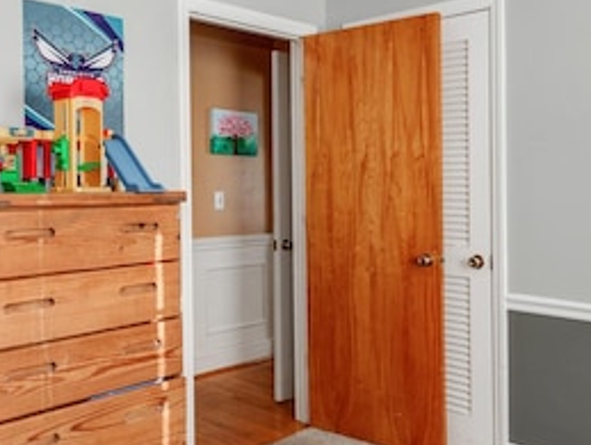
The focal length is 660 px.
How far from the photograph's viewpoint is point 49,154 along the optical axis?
85.2 inches

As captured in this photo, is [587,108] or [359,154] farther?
[359,154]

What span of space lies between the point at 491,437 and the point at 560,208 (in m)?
1.05

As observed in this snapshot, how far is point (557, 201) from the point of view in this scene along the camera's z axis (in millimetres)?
2708

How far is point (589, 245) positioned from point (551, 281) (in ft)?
0.73

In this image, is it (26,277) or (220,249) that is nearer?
(26,277)

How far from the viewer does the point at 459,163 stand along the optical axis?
9.84 ft

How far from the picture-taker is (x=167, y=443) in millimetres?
2226

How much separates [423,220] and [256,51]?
2.27 metres

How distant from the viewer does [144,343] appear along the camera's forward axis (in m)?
2.16

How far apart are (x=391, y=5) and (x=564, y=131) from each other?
1098mm

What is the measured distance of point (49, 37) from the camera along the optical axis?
2.41 m

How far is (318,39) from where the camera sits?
3.34 m

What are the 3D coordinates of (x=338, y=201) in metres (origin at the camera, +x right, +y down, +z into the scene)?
(0.22, -0.11, 3.31)

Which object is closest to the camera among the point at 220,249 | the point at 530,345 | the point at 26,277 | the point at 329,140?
the point at 26,277

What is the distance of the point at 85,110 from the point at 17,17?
0.52 metres

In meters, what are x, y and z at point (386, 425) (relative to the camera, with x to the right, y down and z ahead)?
(0.43, 0.96, 3.21)

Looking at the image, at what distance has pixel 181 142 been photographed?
2867mm

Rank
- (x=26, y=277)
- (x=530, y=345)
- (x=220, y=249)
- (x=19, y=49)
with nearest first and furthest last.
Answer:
(x=26, y=277) → (x=19, y=49) → (x=530, y=345) → (x=220, y=249)

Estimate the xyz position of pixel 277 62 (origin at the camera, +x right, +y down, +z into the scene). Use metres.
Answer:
(-0.11, -0.93, 3.79)

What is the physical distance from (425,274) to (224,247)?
73.8 inches

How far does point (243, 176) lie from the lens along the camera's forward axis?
185 inches

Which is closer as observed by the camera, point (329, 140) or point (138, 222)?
point (138, 222)
